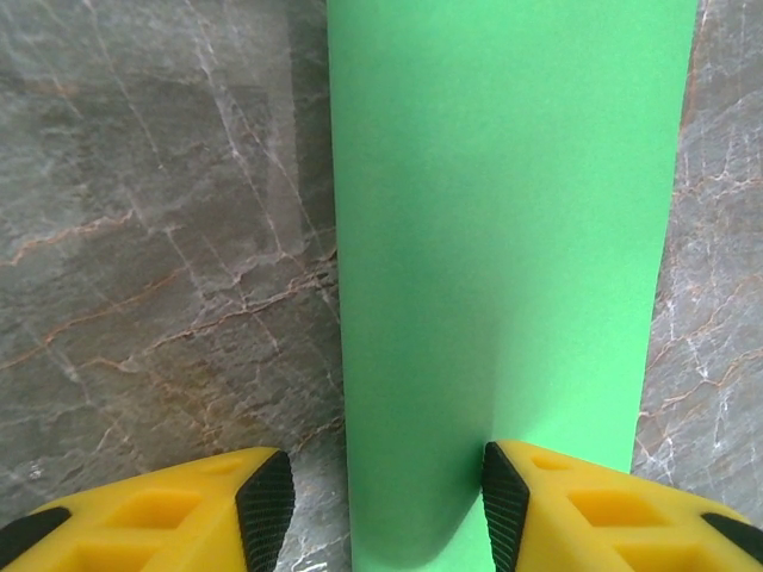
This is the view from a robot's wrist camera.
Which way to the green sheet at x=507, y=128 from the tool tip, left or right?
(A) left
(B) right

B

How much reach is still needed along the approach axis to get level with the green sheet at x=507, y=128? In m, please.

0.021 m.

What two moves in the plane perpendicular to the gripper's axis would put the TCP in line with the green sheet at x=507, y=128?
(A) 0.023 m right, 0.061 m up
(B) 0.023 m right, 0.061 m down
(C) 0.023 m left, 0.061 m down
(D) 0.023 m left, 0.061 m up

A

